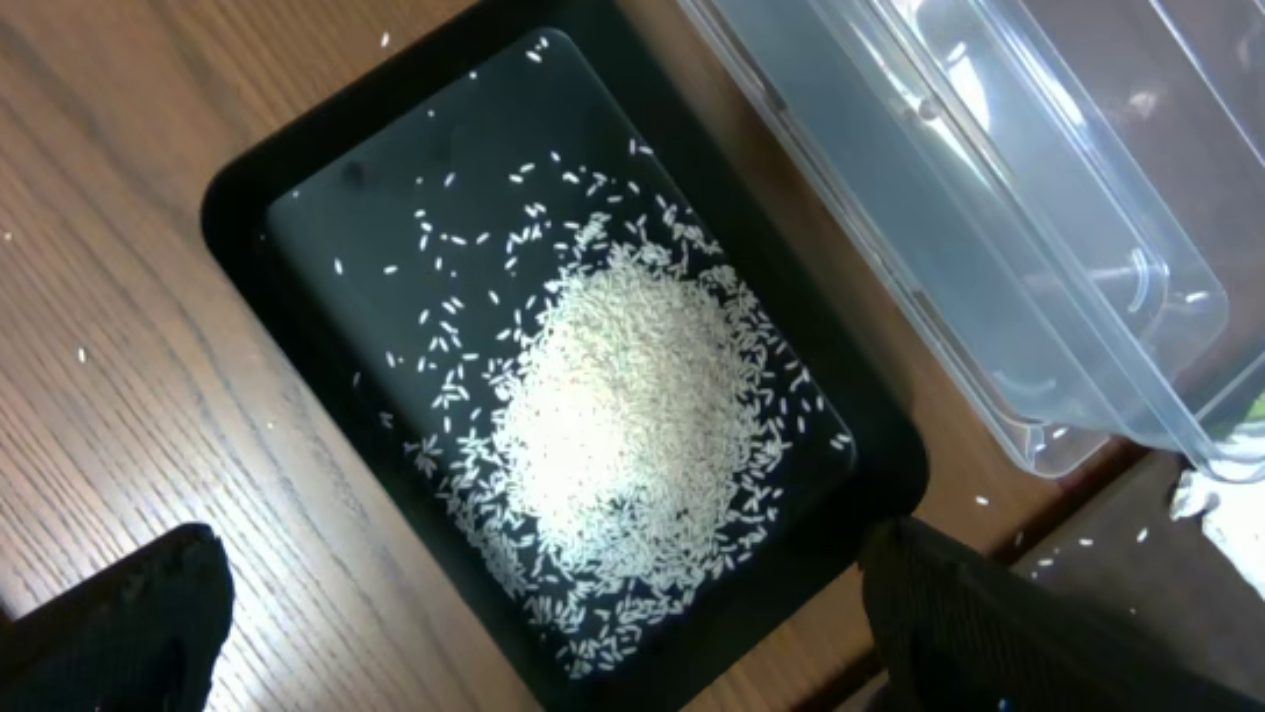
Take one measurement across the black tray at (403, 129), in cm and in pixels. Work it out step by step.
Actual size ~ 28.7 cm
Edges: (373, 72), (769, 630)
Apparent size = sqrt((769 - 373)**2 + (630 - 72)**2) = 684 px
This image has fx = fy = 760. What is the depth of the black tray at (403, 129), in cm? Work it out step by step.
Depth = focal length * actual size / apparent size = 760 * 28.7 / 684 = 31.9 cm
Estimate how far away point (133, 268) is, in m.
0.311
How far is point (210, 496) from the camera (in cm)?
30.9
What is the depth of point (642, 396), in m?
0.333
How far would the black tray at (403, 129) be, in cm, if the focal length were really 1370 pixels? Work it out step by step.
Depth = focal length * actual size / apparent size = 1370 * 28.7 / 684 = 57.5 cm
